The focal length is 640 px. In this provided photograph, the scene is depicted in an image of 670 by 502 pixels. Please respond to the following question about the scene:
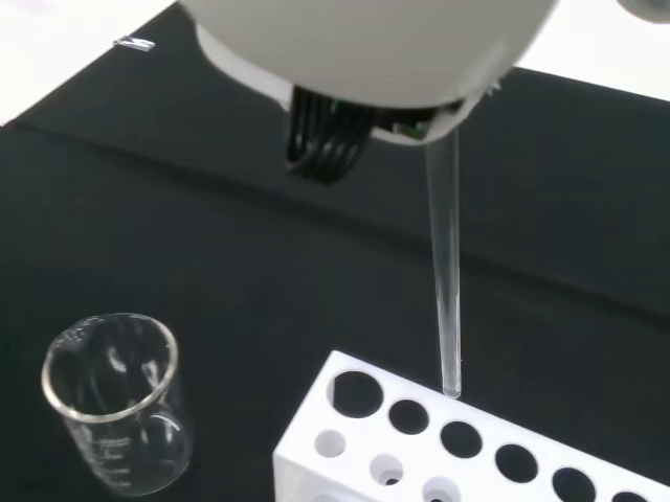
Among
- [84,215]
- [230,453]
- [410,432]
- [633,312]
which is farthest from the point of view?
[84,215]

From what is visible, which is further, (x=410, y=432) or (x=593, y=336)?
(x=593, y=336)

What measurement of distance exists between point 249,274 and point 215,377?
0.099 metres

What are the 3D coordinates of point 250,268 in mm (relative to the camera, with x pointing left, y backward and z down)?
(72, -524, 14)

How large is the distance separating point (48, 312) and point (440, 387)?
0.964ft

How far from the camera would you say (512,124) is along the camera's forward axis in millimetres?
688

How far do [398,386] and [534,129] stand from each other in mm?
432

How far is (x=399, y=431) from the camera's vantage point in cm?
33.4

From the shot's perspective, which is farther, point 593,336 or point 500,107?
point 500,107

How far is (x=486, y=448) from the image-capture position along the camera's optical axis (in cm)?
32.3

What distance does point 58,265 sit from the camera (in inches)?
20.23

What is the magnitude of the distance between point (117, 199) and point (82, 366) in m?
0.245

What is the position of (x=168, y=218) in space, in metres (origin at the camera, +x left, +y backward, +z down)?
(0.148, -0.559, -0.030)

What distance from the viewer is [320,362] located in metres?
0.463

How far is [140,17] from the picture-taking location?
0.812 metres

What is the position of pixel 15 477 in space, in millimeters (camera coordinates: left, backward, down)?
(196, -392, 138)

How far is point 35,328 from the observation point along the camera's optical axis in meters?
0.470

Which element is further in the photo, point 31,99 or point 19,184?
point 31,99

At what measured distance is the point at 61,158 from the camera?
0.607m

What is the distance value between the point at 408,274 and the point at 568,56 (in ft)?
1.446

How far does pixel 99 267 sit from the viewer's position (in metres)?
0.515

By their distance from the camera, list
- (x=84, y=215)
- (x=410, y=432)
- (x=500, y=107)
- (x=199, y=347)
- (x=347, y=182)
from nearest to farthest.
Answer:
(x=410, y=432) < (x=199, y=347) < (x=84, y=215) < (x=347, y=182) < (x=500, y=107)

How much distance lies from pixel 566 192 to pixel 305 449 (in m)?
0.406
